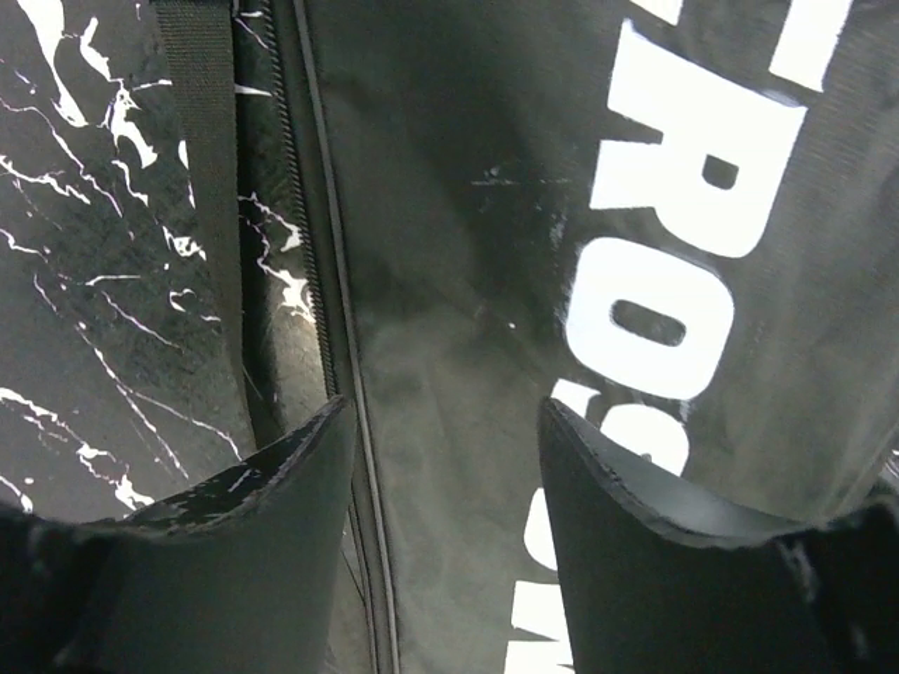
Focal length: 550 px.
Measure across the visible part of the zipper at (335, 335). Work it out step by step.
True span ≈ 1.2 cm
Edges: (317, 338), (354, 333)
Span in pixels = √((354 - 317)² + (338 - 333)²) = 37 px
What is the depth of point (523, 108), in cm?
14.5
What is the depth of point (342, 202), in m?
0.15
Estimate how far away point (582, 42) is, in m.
0.14
